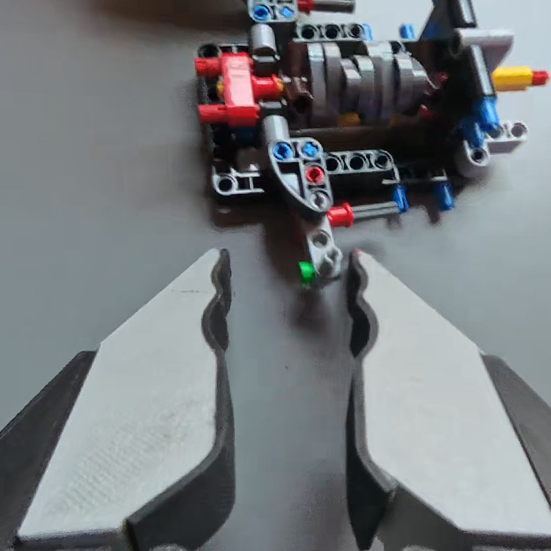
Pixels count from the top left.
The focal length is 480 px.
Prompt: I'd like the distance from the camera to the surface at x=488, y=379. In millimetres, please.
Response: 86 mm

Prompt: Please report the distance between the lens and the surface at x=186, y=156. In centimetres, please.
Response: 16.6 cm

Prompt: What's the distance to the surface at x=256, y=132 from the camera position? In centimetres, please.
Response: 15.0 cm

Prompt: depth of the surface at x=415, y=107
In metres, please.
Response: 0.148 m

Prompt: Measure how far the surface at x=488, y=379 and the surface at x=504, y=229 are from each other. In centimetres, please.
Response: 9.4 cm

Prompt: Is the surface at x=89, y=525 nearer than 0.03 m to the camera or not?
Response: no

